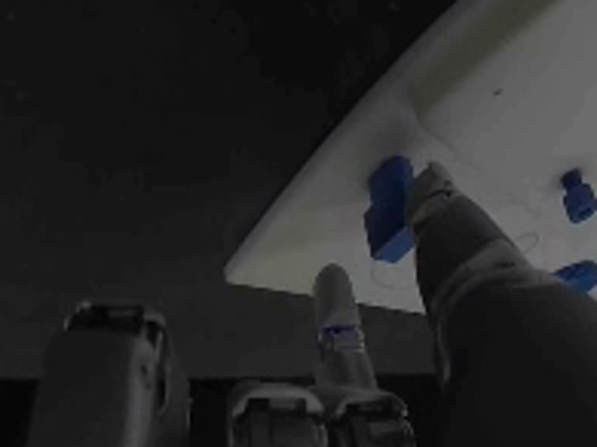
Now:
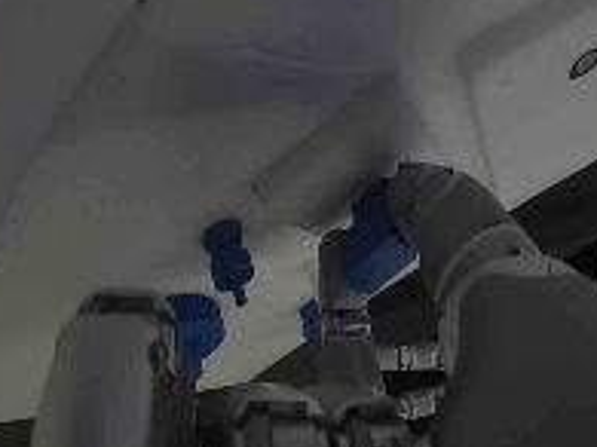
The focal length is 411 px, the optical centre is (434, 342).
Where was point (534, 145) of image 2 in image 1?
out of view
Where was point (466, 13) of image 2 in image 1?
out of view
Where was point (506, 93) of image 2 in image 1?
out of view
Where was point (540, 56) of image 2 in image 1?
out of view
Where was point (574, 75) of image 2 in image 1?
out of view
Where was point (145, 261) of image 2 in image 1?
out of view
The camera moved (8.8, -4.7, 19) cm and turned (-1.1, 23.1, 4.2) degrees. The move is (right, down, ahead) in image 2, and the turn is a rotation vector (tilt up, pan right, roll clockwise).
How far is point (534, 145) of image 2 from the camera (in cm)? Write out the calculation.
Same point in image 1: out of view, so can't triangulate
Depth ≈ 16.9 cm
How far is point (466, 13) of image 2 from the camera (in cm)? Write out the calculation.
Same point in image 1: out of view, so can't triangulate
Depth ≈ 9.2 cm
